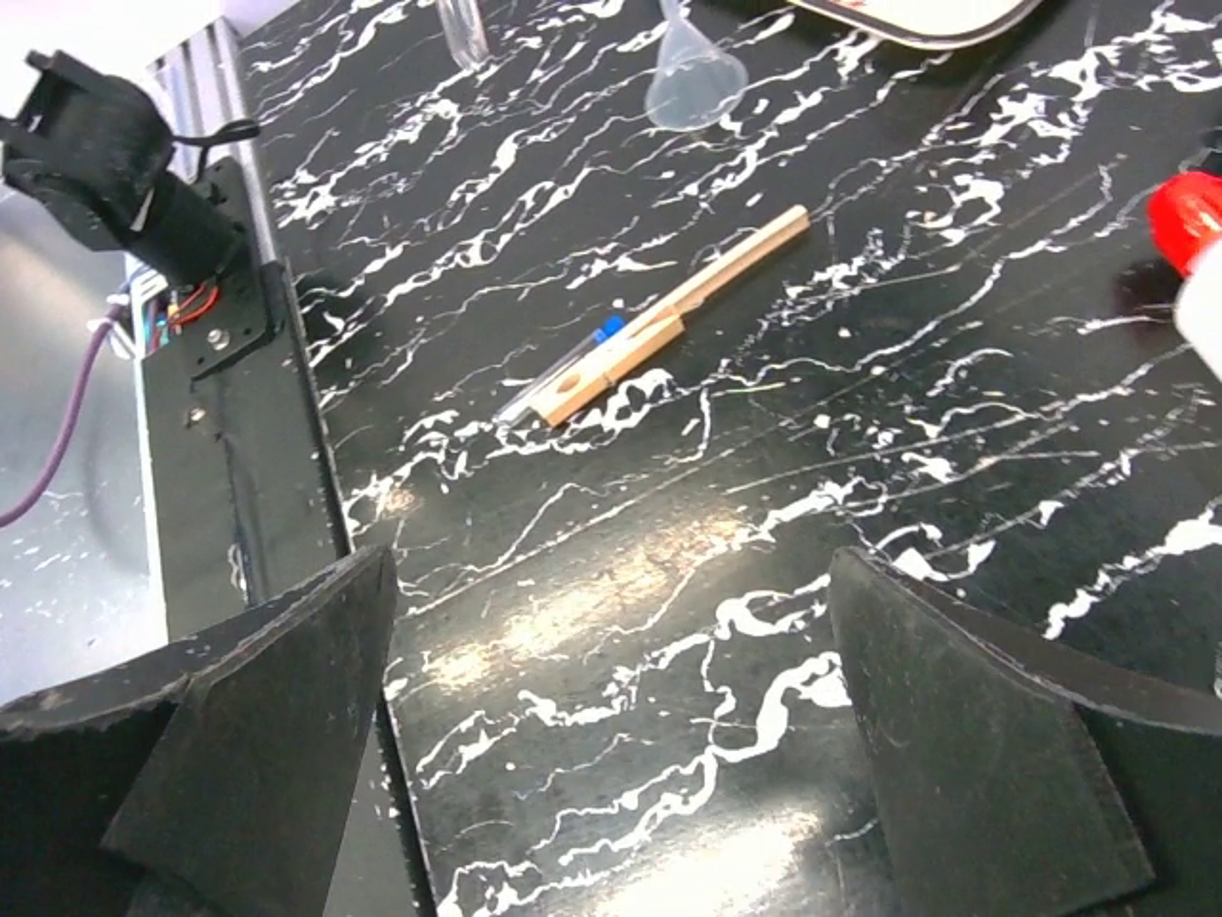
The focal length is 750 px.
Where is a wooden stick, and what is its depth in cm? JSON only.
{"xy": [659, 323], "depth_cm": 39.2}
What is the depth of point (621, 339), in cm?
39.6
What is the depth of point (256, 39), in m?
0.659
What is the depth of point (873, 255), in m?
0.381
